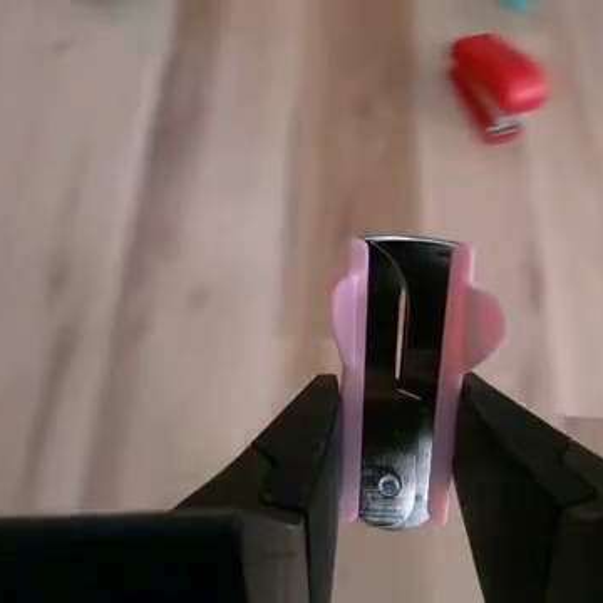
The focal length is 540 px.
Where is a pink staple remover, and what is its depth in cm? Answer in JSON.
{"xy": [417, 325], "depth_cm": 9.1}
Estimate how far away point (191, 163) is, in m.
0.170
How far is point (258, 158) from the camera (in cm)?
17.7
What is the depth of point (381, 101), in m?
0.198
